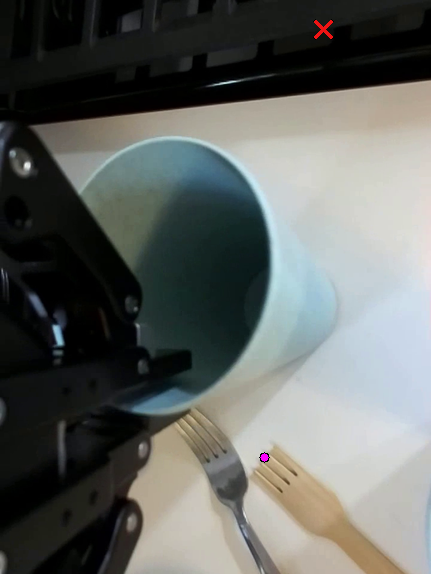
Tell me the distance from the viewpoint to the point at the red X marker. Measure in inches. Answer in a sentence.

The depth is 8.9 in.

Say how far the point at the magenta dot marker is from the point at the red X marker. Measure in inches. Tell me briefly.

9.1 in or so.

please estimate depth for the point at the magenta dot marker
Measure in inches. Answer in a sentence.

Its depth is about 10.1 in.

